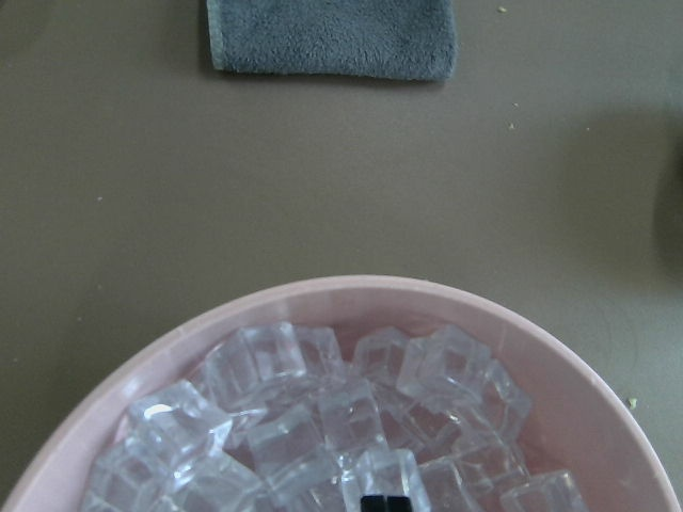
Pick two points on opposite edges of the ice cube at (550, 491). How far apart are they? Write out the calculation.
Actual size ~ 2.6 cm
Opposite edges: (507, 491), (578, 491)
Size in pixels = 578 - 507 = 71 px
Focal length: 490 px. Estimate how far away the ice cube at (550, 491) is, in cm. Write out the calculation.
Distance from the camera = focal length * actual size / size in pixels = 490 * 2.6 / 71 = 17.9 cm
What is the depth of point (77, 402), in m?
0.212
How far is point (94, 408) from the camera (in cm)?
12.6
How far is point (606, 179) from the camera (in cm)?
27.5
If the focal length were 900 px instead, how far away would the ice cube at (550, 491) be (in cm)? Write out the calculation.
Distance from the camera = focal length * actual size / size in pixels = 900 * 2.6 / 71 = 33.0 cm
